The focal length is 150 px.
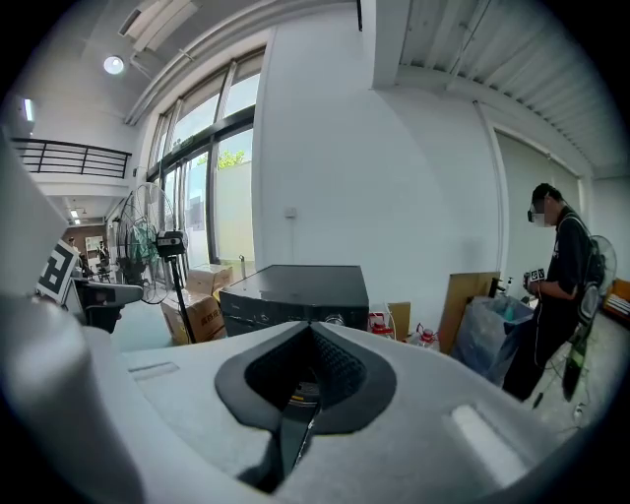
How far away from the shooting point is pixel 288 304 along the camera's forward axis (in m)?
0.449

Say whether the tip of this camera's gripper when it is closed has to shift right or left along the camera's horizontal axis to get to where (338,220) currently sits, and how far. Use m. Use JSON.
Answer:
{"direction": "right", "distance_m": 0.196}

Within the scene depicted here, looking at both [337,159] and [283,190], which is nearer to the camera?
[337,159]

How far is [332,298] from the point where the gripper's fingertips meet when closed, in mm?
379

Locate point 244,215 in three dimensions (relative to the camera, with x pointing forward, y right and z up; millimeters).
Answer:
(1637, -807, 405)

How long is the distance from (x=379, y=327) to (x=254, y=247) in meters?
1.169

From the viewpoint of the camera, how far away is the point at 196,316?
106.7cm

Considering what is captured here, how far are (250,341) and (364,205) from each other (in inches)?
44.43

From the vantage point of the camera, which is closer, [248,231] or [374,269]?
[374,269]

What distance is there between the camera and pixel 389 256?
3.464ft

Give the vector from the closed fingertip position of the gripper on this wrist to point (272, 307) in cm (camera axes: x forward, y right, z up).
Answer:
(35.9, -12.9, -14.0)

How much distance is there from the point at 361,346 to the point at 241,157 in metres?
2.125

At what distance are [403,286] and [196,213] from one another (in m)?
2.724

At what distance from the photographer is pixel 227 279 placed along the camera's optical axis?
1.501 meters

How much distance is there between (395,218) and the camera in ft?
3.306

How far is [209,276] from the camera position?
1352 mm

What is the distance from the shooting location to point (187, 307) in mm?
997

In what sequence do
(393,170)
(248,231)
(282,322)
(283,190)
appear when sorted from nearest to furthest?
1. (282,322)
2. (393,170)
3. (283,190)
4. (248,231)

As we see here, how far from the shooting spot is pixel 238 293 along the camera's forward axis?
0.522m

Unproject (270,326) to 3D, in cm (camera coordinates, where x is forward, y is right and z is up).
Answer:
(47.3, -14.9, -26.8)

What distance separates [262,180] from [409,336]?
1.721m

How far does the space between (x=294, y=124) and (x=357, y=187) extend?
0.798 metres

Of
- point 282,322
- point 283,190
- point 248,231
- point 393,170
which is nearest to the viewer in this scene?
point 282,322

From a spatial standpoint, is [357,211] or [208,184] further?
[208,184]

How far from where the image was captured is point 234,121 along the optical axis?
1.389 metres

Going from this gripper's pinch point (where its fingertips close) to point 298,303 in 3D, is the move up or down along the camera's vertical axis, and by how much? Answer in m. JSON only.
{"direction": "down", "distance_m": 0.115}

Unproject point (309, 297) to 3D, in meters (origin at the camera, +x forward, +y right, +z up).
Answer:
(0.480, -0.012, -0.161)
